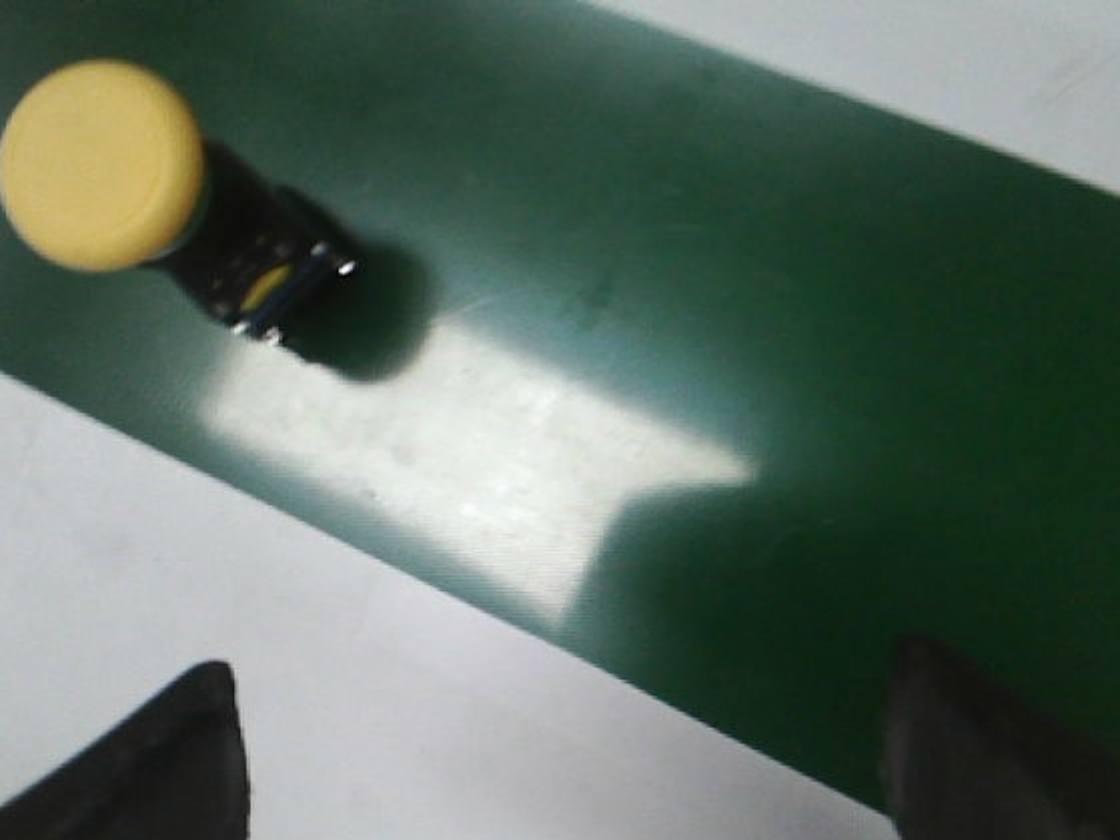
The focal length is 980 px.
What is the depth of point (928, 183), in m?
0.22
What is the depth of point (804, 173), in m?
0.23
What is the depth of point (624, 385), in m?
0.23
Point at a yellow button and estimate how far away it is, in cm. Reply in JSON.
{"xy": [101, 165], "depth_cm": 16.7}
